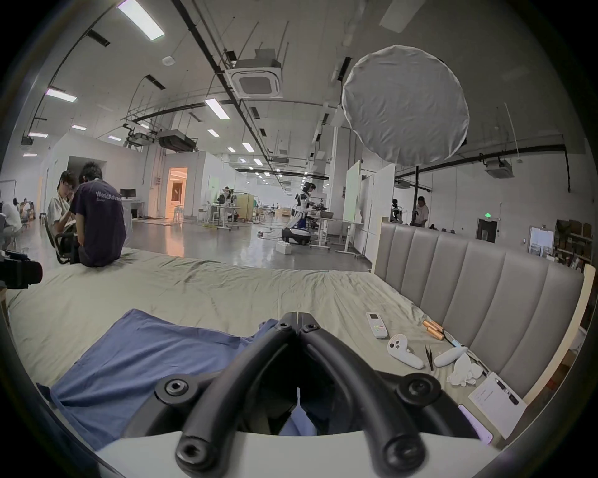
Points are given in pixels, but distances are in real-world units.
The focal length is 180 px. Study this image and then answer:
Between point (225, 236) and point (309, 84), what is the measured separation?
5195 millimetres

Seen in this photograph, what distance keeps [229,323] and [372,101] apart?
1373mm

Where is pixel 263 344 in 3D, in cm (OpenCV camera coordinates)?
(-1.7, 5.0, 7.3)

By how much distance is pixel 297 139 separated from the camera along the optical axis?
708.9 centimetres

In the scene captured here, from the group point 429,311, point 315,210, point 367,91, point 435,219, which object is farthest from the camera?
point 435,219

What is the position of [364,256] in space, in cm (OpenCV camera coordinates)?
(136.0, 35.4, 349.4)

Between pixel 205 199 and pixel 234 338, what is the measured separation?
23.915 ft

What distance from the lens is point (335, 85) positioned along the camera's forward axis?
3.408 m

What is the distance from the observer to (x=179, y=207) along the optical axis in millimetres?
5458

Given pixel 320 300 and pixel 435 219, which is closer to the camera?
pixel 320 300

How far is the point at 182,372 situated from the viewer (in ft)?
0.842

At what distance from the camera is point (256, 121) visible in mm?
6257

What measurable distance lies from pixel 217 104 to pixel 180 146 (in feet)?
11.106

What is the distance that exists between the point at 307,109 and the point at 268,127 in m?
1.990

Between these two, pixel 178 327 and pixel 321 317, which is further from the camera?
pixel 321 317

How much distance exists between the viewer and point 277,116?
5848 millimetres

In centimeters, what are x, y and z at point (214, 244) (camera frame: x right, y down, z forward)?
(-182.6, 10.6, 354.9)

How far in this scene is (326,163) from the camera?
7.087m

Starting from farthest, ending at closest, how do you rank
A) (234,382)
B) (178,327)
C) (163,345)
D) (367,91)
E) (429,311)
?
(367,91)
(429,311)
(178,327)
(163,345)
(234,382)

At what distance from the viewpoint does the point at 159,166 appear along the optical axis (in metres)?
5.490

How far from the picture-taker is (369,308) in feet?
2.134
